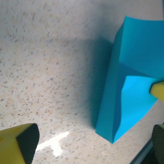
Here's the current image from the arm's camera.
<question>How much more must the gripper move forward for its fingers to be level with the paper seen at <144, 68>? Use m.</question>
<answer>0.107 meters.</answer>
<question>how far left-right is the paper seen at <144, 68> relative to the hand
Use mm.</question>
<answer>68 millimeters to the right.</answer>
